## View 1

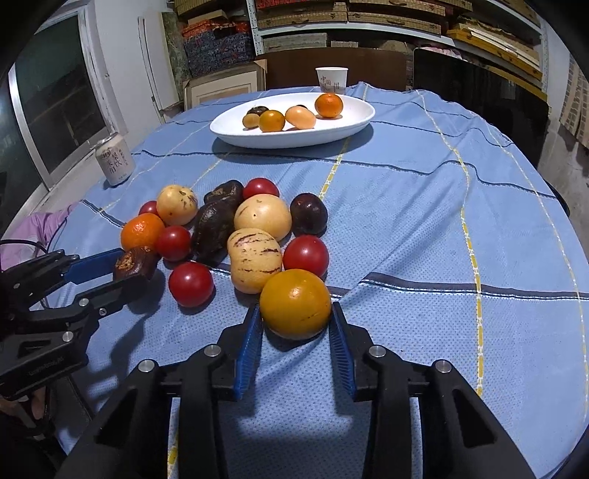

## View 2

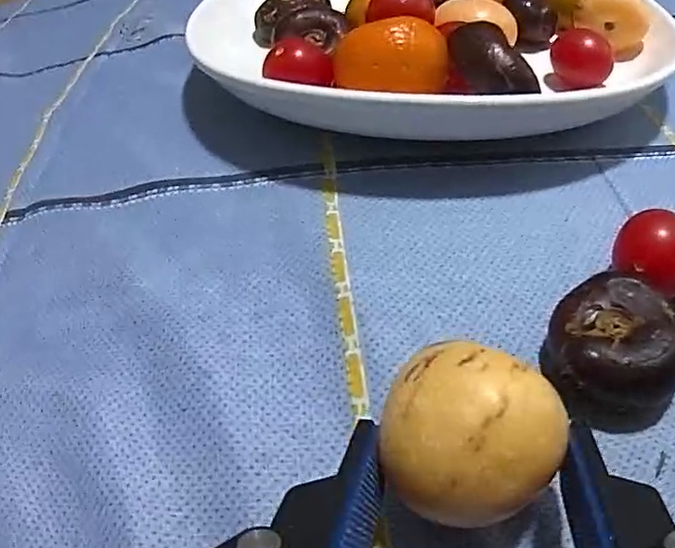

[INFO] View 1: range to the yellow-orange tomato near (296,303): 10 cm.
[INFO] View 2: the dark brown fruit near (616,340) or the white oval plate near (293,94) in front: The dark brown fruit.
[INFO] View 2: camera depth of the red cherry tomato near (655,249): 15 cm.
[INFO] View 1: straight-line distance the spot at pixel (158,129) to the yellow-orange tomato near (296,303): 61 cm.
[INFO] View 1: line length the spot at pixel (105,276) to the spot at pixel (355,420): 25 cm.
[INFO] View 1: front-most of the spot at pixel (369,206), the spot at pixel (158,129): The spot at pixel (369,206).
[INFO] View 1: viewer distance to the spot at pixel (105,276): 17 cm.
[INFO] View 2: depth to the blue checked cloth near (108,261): 20 cm.
